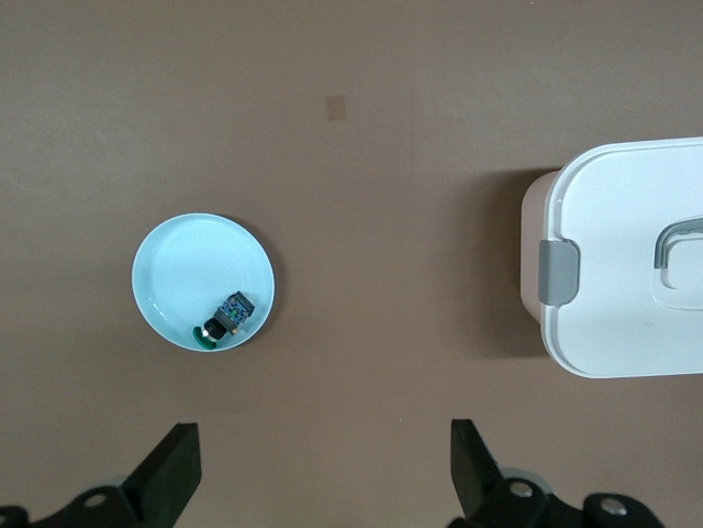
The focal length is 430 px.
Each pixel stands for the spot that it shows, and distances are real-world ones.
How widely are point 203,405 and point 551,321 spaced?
1.549 ft

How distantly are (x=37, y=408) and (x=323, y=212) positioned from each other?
0.498m

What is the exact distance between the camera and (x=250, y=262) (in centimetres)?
56.1

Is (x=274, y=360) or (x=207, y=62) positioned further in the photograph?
(x=274, y=360)

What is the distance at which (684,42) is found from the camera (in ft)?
1.679

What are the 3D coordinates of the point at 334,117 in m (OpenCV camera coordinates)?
(-0.026, -0.188, 0.528)

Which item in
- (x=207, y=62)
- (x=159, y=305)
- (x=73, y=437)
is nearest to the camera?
(x=207, y=62)

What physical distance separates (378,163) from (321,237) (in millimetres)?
119

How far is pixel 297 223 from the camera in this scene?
555mm

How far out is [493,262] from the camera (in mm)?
564

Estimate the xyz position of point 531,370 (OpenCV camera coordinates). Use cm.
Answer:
(24.6, 14.2, 59.4)

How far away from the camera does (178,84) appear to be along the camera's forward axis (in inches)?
20.49

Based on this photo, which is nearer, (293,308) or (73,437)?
(293,308)

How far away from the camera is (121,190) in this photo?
54.5cm

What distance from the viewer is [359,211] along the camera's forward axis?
1.808ft

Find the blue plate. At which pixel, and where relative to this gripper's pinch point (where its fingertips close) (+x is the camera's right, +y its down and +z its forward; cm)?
(175, 275), offset (-22.9, -5.3, 40.0)

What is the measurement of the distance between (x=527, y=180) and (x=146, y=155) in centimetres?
48.7

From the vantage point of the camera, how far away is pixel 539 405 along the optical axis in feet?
1.982
